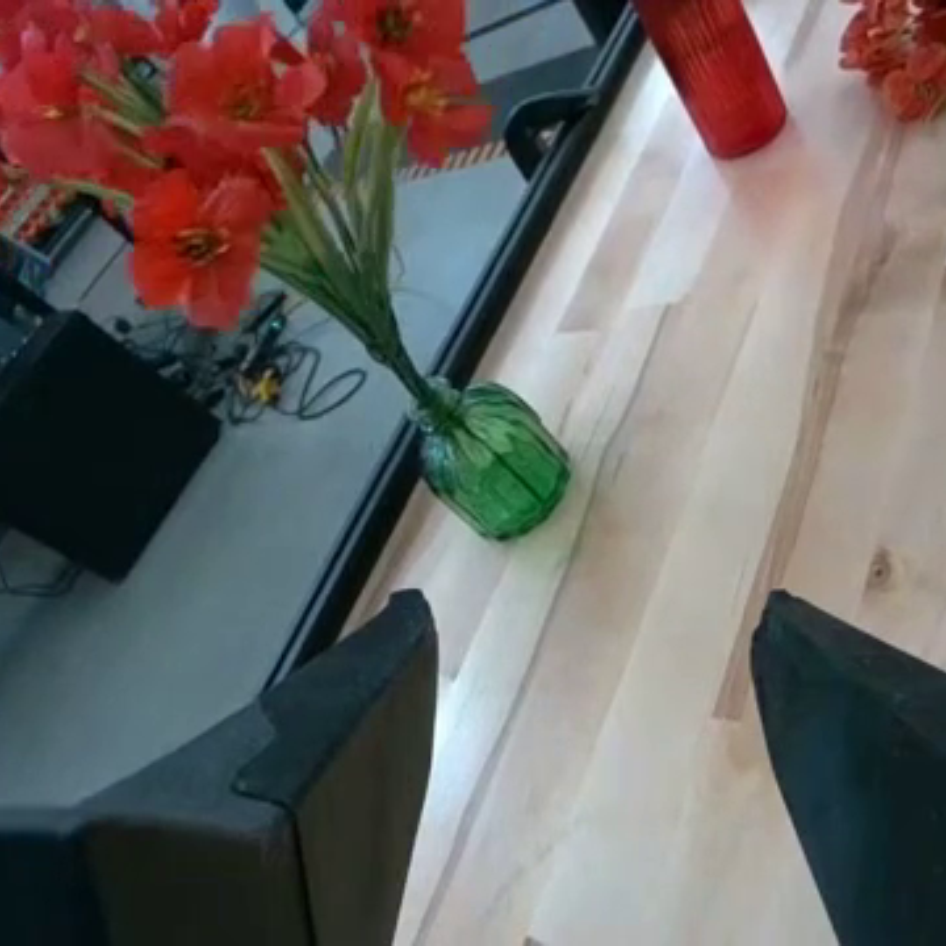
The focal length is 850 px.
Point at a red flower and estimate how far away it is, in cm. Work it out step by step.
Location: (201, 224)
Endpoints: (132, 228), (259, 261)
Span in the image = √((259 - 132)² + (261 - 228)²) = 131 px
Physical span ≈ 2.8 cm
Distance from the camera = focal length · physical span / span in the image = 850 · 2.8 / 131 = 18.2 cm
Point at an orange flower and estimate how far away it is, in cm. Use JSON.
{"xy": [923, 82], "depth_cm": 43.0}
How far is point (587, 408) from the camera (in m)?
0.462
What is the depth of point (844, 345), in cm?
38.5
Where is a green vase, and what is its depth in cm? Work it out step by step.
Location: (497, 469)
Endpoints: (429, 397), (548, 516)
Span in the image = √((548 - 429)² + (516 - 397)²) = 168 px
Physical span ≈ 8.4 cm
Distance from the camera = focal length · physical span / span in the image = 850 · 8.4 / 168 = 42.5 cm
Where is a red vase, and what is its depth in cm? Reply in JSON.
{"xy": [713, 88], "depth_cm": 48.3}
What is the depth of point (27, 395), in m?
2.334
